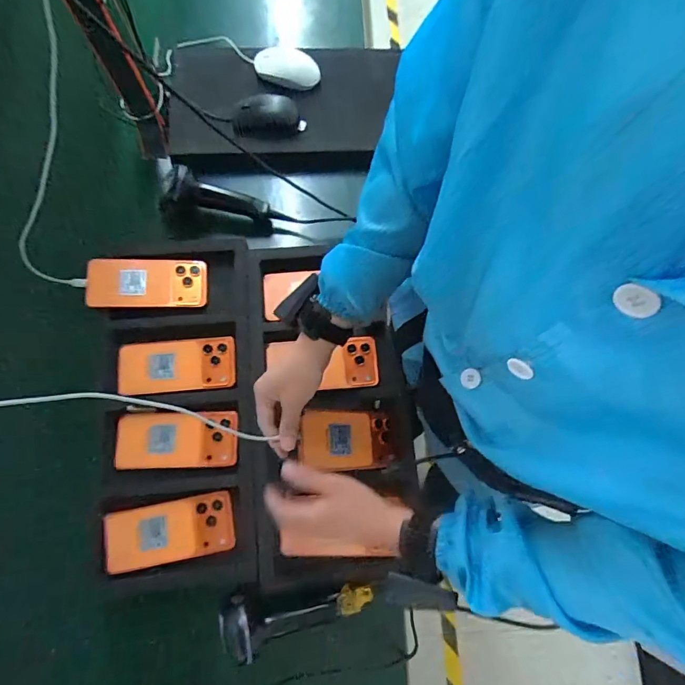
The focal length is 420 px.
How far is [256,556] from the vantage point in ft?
1.748

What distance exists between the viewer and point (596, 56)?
196 millimetres

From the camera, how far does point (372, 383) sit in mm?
610

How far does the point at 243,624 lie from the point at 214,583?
2.71 inches

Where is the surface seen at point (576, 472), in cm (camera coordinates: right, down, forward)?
(16.4, 9.3, 28.7)

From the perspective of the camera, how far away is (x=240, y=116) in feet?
2.238

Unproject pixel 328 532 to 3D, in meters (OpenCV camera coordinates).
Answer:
(-0.015, 0.195, 0.417)

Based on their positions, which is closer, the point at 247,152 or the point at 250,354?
the point at 250,354

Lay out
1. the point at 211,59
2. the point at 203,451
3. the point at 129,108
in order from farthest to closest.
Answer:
the point at 211,59
the point at 129,108
the point at 203,451

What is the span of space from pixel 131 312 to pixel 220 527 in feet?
1.080

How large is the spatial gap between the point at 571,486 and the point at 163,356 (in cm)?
53.5

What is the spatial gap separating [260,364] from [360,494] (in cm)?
25.5

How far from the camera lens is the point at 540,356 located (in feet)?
0.902

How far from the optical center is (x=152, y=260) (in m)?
0.641

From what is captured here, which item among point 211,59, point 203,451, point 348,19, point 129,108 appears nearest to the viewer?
point 203,451

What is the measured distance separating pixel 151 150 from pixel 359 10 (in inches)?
24.73

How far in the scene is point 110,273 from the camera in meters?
0.620

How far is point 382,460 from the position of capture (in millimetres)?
574

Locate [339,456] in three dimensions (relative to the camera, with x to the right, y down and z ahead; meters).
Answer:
(-0.005, 0.146, 0.521)

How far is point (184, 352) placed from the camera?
0.613 metres

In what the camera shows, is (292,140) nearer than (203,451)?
No

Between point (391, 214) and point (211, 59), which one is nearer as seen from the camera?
point (391, 214)

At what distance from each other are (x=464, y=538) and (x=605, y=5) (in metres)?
0.361
